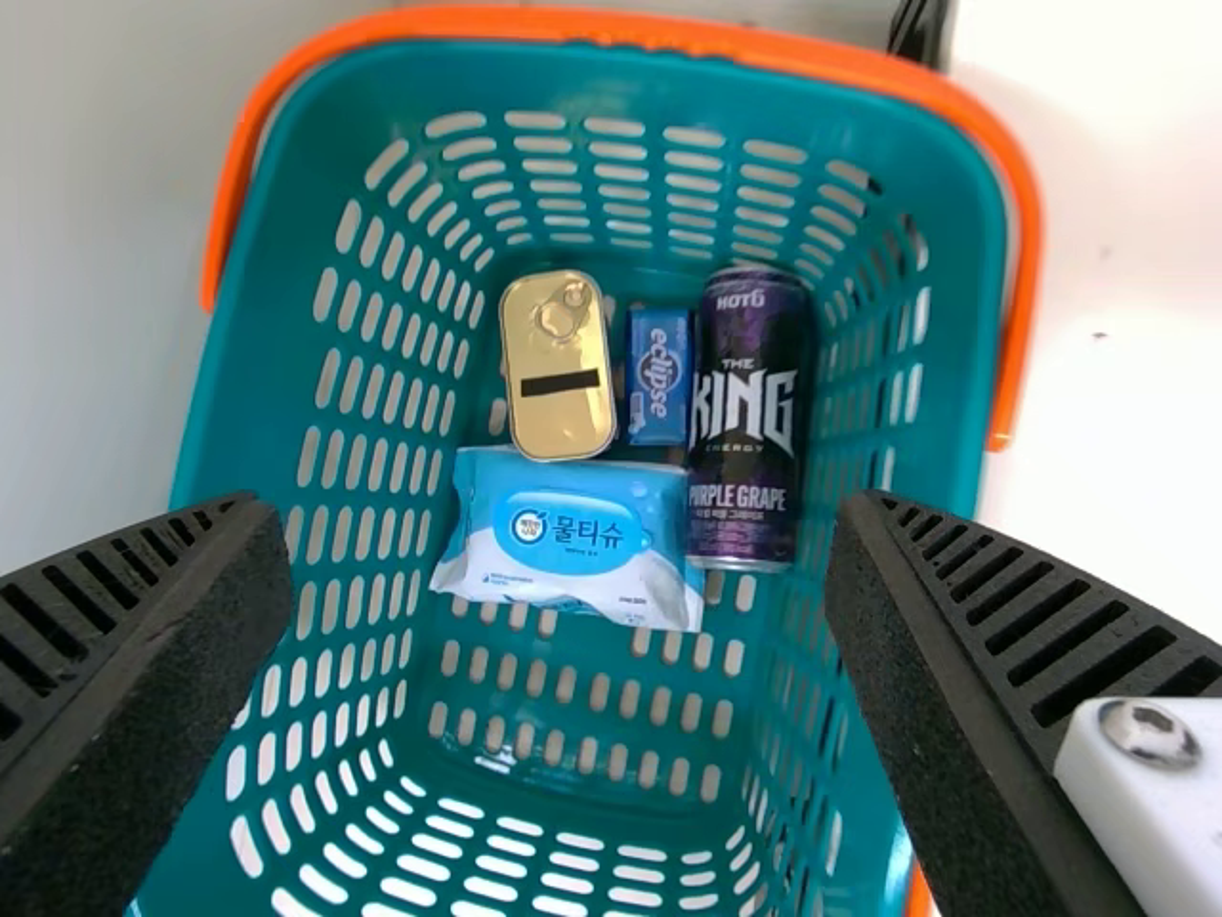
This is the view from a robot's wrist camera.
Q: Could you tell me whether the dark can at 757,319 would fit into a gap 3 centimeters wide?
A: No
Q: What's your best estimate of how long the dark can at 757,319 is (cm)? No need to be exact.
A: Approx. 15 centimeters
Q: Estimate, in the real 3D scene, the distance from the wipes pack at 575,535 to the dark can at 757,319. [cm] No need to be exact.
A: Approx. 15 centimeters
